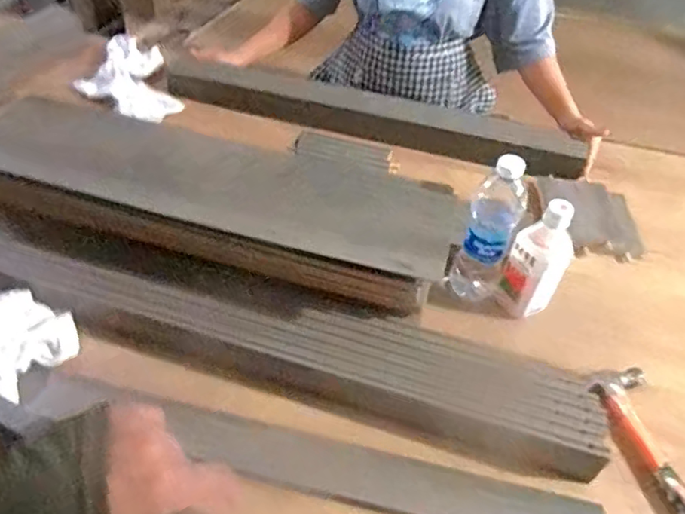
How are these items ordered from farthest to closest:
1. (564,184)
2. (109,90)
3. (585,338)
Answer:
(109,90), (564,184), (585,338)

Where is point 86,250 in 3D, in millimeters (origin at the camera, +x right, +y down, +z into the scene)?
(-353, -9, 741)

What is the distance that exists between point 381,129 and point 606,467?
0.718 metres

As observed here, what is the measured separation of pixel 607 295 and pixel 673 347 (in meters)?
0.112

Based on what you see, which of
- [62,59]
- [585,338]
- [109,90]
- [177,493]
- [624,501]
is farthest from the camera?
[62,59]

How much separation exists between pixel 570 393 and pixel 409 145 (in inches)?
24.24

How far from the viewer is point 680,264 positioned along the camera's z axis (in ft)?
3.013

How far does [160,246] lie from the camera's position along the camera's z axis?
71.9 centimetres

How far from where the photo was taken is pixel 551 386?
2.133ft

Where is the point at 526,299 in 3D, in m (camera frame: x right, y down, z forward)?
(0.253, 0.059, 0.783)

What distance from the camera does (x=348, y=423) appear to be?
669 mm

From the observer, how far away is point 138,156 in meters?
0.731

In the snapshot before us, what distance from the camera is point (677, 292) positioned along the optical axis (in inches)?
34.28

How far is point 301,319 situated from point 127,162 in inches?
12.22

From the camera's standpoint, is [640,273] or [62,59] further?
[62,59]

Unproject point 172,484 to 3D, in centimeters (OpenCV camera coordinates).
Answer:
(-9.3, 12.5, 29.9)

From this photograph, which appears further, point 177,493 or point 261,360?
point 261,360

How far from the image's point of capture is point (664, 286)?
2.888ft

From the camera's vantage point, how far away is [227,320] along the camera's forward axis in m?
0.698

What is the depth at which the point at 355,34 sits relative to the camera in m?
1.255

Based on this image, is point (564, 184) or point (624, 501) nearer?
point (624, 501)

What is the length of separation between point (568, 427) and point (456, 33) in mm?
841
